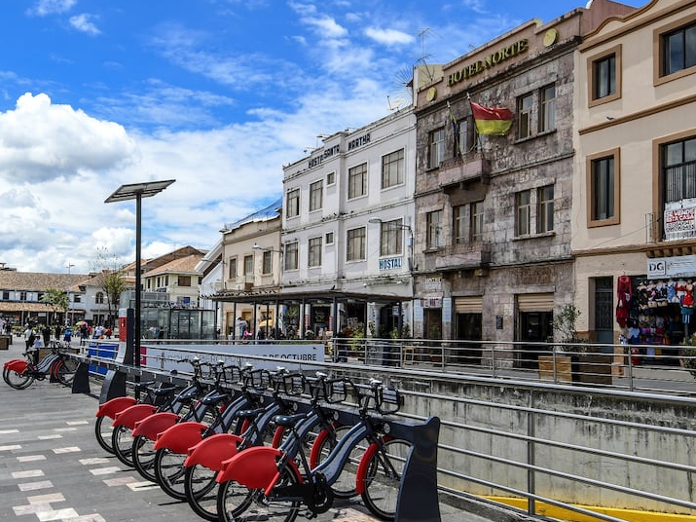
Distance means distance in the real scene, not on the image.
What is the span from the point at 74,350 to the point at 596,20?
65.6 feet

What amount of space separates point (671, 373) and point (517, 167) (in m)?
9.27

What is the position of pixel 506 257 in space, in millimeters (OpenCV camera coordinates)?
(5579, -123, 27375)

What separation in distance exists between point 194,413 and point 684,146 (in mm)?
17734

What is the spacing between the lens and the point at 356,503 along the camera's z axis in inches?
285

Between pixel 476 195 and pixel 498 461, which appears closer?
pixel 498 461

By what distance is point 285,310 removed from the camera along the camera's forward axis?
41.5 m

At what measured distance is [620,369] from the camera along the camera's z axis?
20901 mm

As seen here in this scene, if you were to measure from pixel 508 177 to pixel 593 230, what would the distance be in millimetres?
4439

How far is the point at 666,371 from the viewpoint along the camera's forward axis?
824 inches

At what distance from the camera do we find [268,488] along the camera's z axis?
598 cm

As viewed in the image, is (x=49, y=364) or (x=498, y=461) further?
(x=49, y=364)

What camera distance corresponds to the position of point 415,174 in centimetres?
3249

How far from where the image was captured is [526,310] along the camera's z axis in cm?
2684

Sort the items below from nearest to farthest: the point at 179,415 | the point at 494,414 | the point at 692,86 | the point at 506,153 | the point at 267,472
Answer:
the point at 267,472 → the point at 179,415 → the point at 494,414 → the point at 692,86 → the point at 506,153

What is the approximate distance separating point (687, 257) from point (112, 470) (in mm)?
17225

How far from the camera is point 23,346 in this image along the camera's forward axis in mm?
47396

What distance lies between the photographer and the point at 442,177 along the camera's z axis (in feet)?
98.9

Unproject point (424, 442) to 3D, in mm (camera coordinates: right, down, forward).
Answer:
(622, 1482, 6293)

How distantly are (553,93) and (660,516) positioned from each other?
17463 millimetres

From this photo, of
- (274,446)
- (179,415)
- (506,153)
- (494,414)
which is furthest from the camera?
(506,153)

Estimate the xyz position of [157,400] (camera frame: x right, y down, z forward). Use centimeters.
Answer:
(-241, 176, 947)
